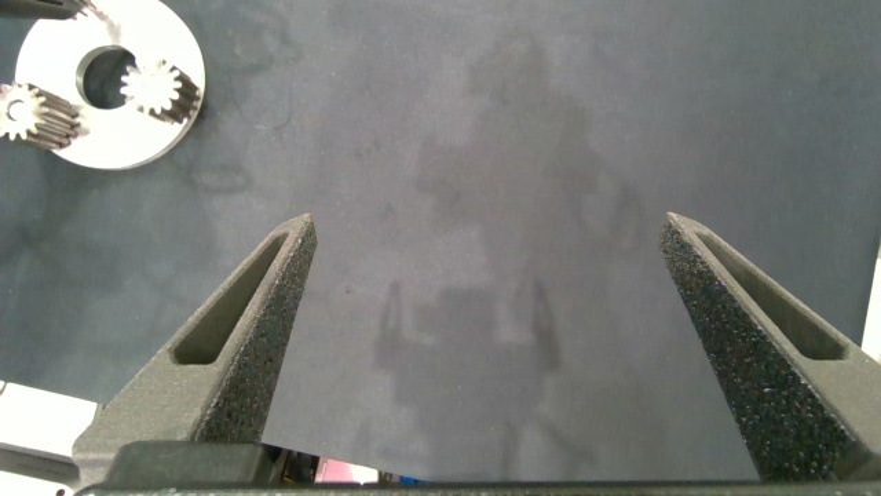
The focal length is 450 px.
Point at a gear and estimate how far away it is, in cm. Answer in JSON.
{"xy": [37, 116], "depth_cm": 31.9}
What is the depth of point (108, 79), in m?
0.350
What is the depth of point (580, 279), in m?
0.335
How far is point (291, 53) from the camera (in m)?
0.350
